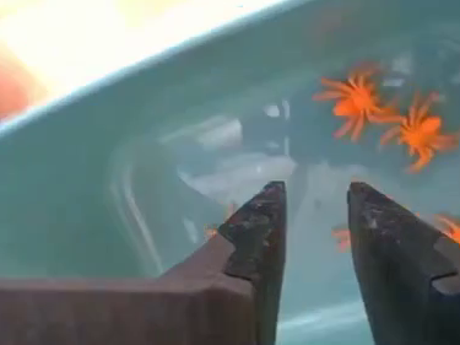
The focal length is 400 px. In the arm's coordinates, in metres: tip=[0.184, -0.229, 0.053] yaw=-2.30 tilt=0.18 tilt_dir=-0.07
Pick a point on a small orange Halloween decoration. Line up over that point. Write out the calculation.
Small orange Halloween decoration: pixel (357, 106)
Spot straight below the gripper: (325, 148)
Offset right in the image ≈ 0.012 m
Offset up in the image ≈ 0.019 m
Image right, in the arm's axes = (cos(yaw), sin(yaw)) = (cos(-2.30), sin(-2.30)) = (-0.666, -0.746)
Image up, in the arm's axes = (-sin(yaw), cos(yaw)) = (0.746, -0.666)
Move = offset right · image right + offset up · image up = 0.012 · (-0.666, -0.746) + 0.019 · (0.746, -0.666) = (0.006, -0.022) m
Goal = tip + move = (0.184, -0.229) + (0.006, -0.022) = (0.190, -0.251) m
Distance to move = √(0.006² + (-0.022)²) = 0.023 m
Lined up before moving (within 0.02 m)? 0.023 ≥ 0.02, so no
